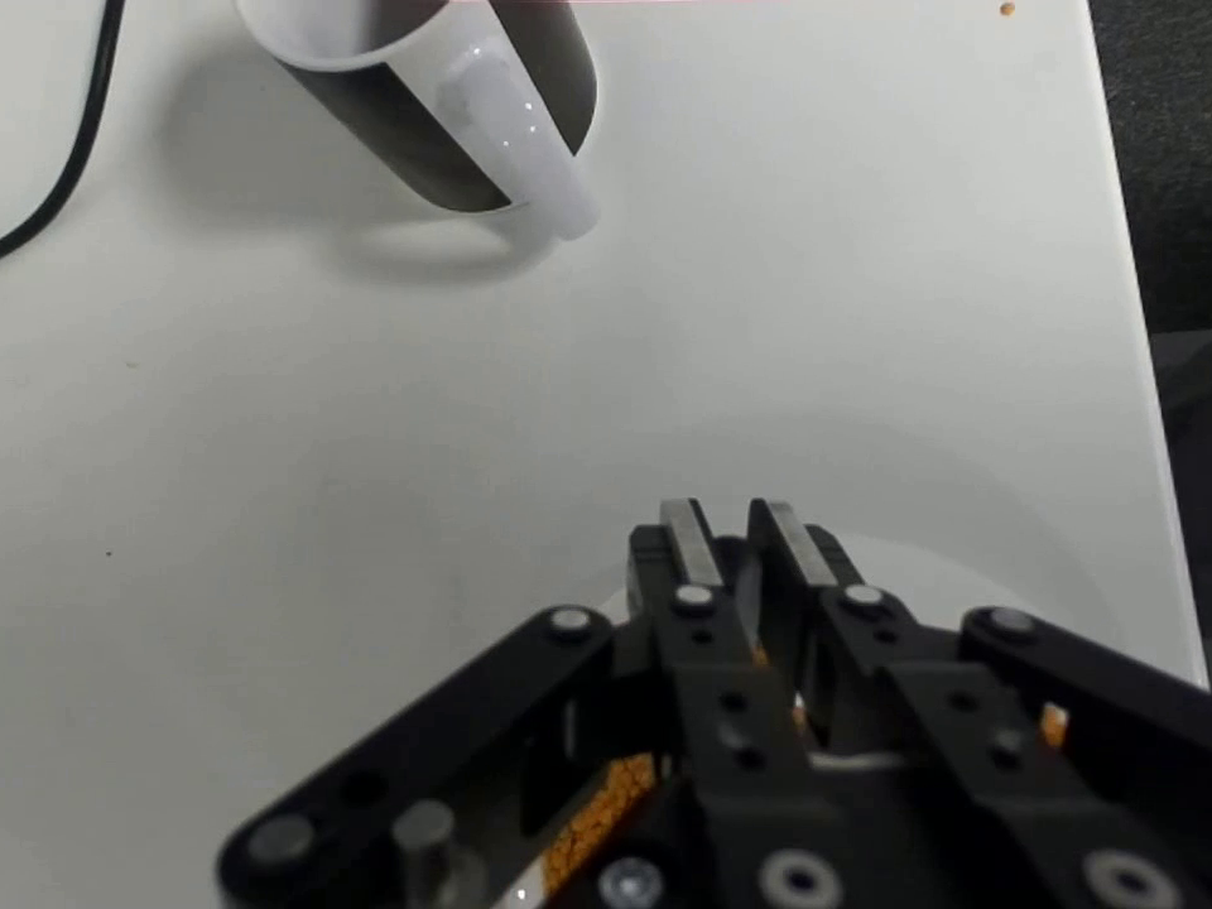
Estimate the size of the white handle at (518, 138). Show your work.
Actual span ≈ 6.8 cm
Edges: (469, 50), (574, 237)
Span in the image = √((574 - 469)² + (237 - 50)²) = 214 px
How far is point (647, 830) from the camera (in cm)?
9.0
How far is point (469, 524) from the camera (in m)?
0.322
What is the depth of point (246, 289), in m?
0.367
